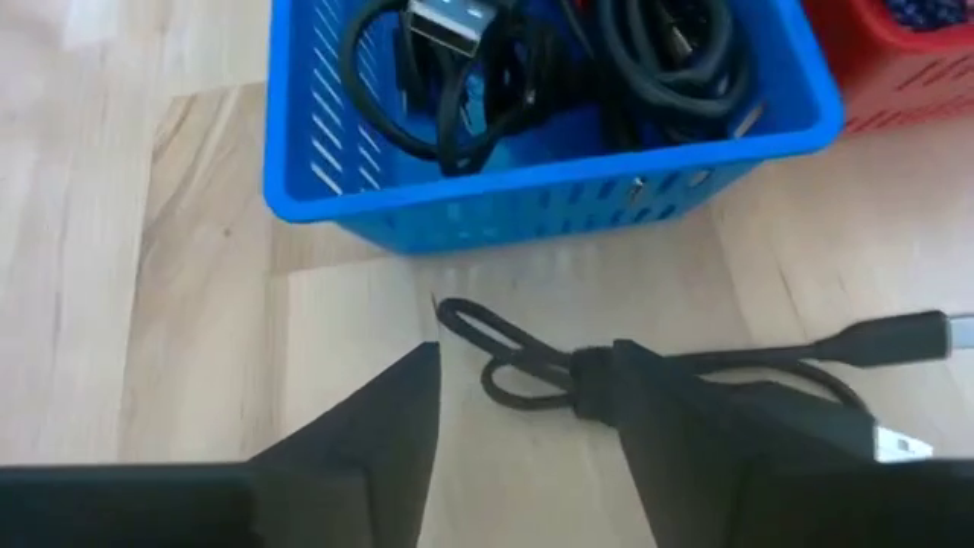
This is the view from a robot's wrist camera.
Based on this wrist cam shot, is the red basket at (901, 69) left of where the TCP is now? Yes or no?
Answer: No.
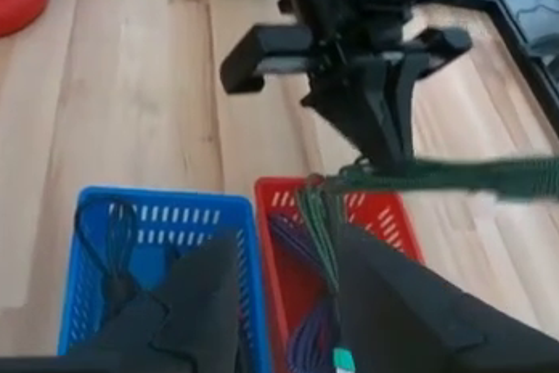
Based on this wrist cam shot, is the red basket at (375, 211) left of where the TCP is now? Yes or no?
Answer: No.
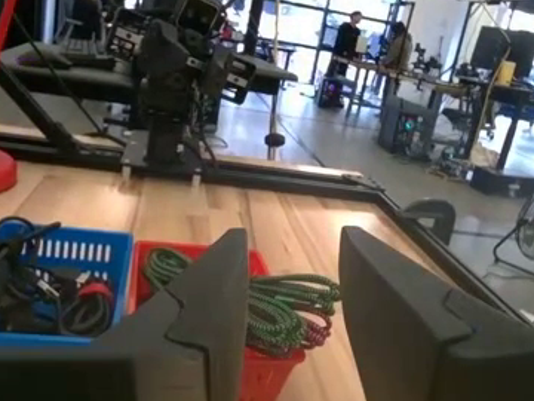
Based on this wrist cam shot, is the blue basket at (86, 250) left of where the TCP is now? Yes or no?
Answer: Yes.
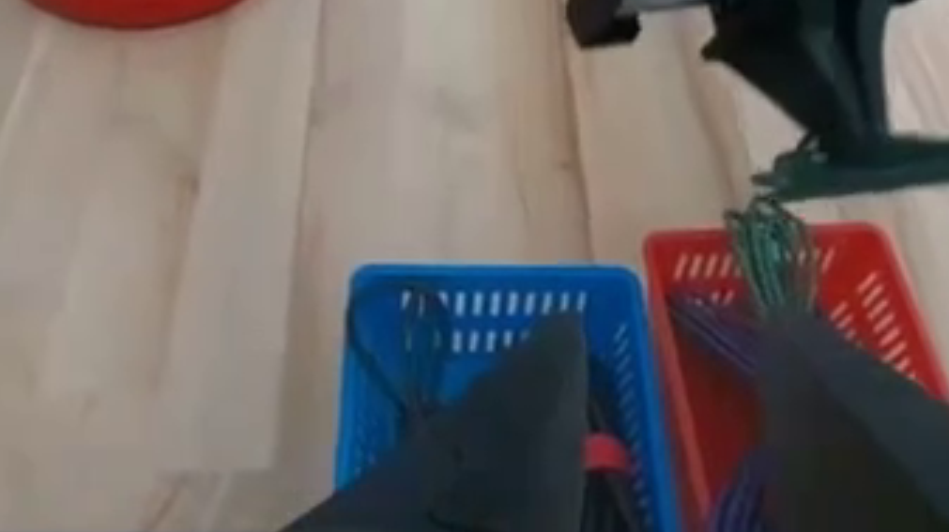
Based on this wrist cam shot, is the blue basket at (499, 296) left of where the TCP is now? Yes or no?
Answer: Yes.
